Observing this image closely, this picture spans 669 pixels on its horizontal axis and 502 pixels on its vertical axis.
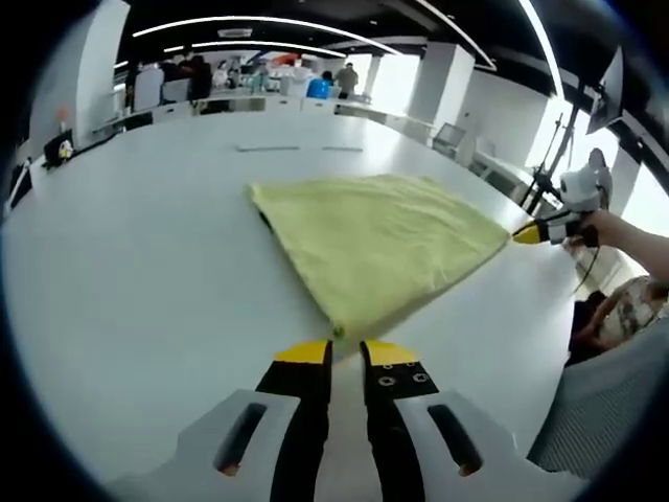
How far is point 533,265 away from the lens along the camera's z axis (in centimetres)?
27.3

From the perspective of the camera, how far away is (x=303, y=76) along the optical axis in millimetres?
1889

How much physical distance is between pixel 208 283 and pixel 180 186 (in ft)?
0.603

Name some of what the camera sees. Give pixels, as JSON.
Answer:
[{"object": "white table", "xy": [137, 260]}]

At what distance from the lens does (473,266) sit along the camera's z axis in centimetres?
22.6

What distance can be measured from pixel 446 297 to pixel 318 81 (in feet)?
9.011

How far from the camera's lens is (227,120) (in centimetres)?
57.5

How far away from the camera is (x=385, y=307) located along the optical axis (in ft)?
0.522

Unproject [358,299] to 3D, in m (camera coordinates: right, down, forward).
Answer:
(0.010, 0.038, 0.159)

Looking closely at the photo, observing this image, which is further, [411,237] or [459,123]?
[459,123]

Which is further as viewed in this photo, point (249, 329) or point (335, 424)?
point (249, 329)

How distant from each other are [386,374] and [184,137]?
2.056 feet

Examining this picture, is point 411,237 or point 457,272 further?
point 411,237

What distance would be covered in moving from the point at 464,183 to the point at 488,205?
0.109m

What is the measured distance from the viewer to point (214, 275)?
0.483ft

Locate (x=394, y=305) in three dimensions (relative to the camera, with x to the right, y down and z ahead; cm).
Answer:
(3.8, 4.5, 16.3)

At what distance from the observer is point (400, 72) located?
4178 mm

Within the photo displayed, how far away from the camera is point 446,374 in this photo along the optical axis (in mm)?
123
